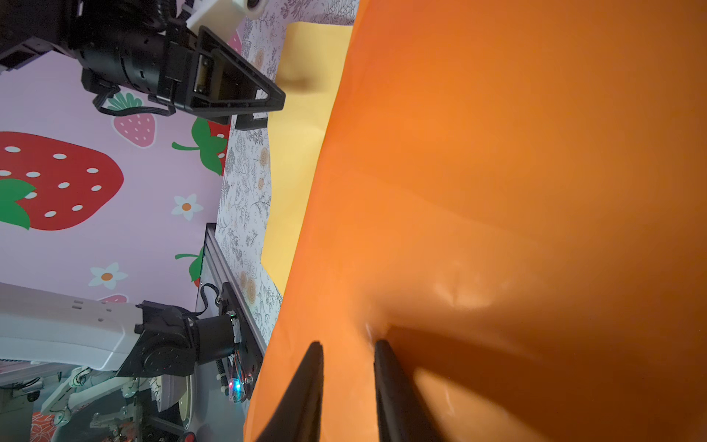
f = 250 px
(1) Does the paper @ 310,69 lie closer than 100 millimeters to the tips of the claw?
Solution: No
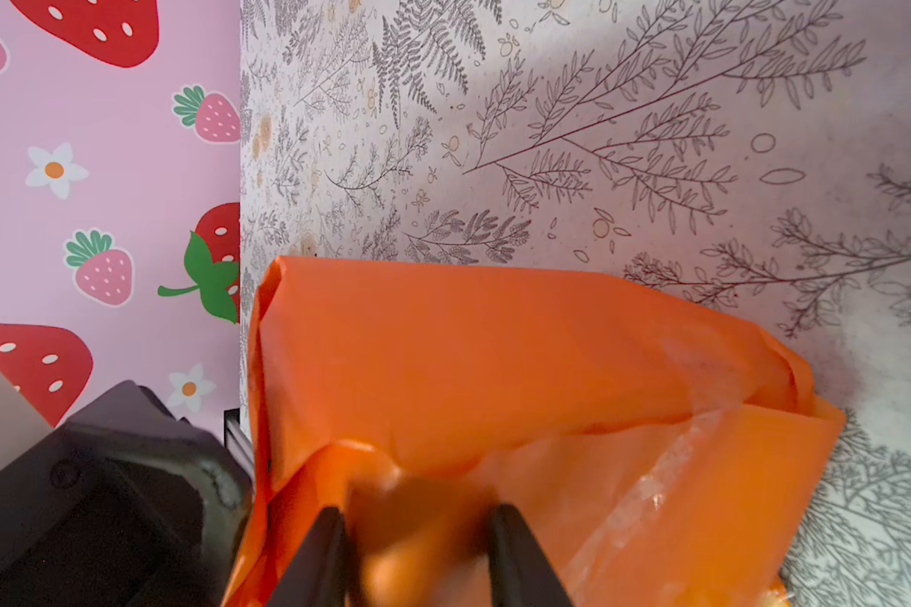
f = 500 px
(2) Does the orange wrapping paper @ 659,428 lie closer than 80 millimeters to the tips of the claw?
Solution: Yes
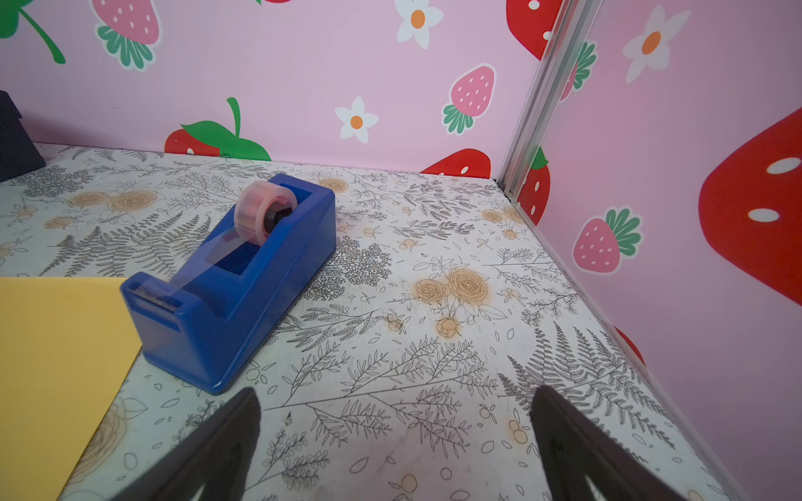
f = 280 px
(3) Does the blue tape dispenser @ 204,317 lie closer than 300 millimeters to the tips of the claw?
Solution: Yes
